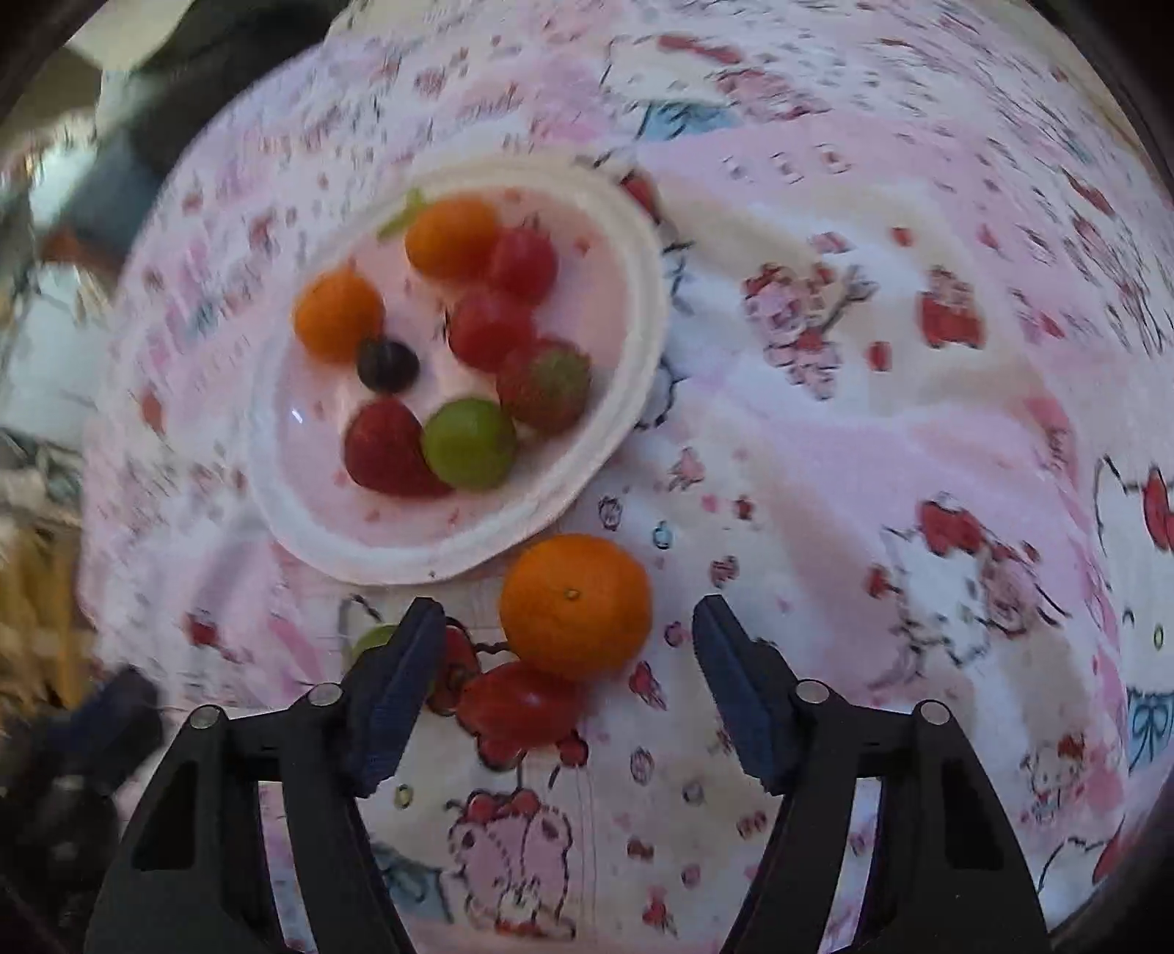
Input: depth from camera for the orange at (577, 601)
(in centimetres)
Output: 11 cm
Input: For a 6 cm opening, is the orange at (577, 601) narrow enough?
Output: Yes
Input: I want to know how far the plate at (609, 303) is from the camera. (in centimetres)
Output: 16 cm
